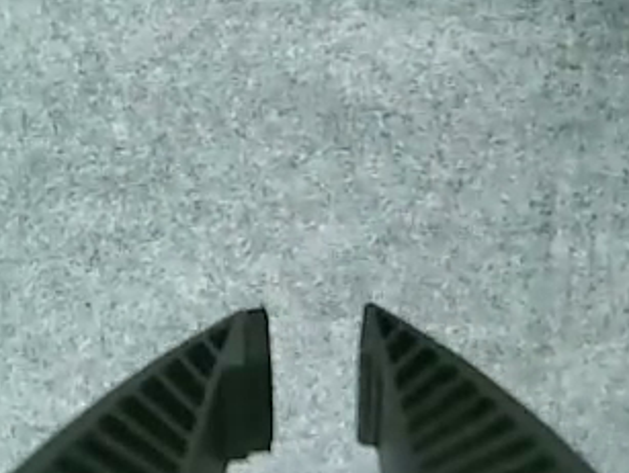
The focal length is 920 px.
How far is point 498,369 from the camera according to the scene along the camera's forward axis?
27.9cm

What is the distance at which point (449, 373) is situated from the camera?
0.11 meters

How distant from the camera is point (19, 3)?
30.8 centimetres

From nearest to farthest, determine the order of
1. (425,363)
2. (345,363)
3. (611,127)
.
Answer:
(425,363), (611,127), (345,363)

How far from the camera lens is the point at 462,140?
0.906ft

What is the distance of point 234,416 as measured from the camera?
118 mm

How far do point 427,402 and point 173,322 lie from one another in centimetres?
20.3

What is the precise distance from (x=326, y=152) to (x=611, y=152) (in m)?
0.09

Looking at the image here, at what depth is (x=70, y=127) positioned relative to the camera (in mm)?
307

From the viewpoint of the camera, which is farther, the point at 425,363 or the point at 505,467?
the point at 425,363

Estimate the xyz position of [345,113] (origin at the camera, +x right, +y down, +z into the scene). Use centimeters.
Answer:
(1.0, -3.8, 28.5)

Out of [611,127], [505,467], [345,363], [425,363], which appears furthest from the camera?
[345,363]

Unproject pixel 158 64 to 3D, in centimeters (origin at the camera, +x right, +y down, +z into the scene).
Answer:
(-5.1, -5.6, 29.8)

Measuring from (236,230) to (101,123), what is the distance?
0.06 metres

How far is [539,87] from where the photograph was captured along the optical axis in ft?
0.88

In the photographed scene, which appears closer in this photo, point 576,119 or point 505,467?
point 505,467

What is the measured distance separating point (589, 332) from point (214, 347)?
177 mm

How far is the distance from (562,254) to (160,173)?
0.424 ft

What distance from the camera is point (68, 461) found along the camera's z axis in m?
0.10

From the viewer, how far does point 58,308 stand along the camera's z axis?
313 mm

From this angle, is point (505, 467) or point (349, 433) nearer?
point (505, 467)

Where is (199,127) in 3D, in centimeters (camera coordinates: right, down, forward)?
(-3.7, -3.5, 29.7)

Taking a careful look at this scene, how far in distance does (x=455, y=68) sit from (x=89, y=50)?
121mm
